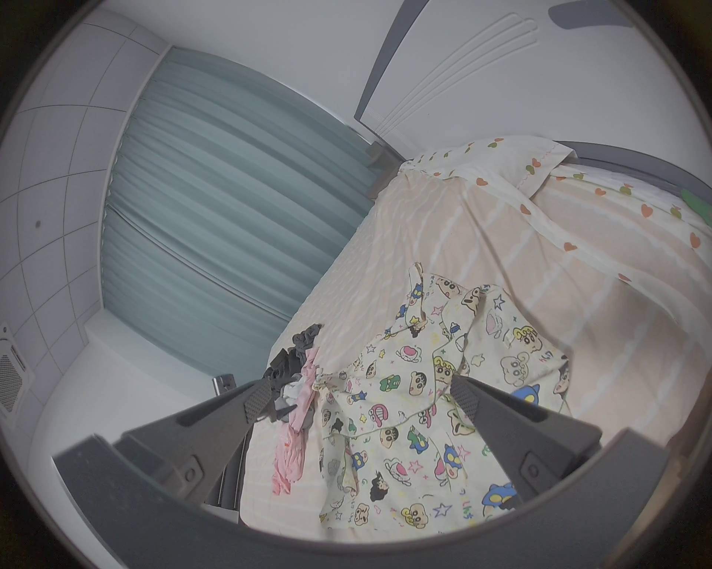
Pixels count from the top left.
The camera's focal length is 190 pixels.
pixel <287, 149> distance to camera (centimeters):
121.6
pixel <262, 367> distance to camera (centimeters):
219.5
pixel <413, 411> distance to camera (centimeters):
29.4
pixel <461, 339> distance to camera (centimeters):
28.2
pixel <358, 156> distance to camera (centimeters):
135.6
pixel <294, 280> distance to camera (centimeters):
170.3
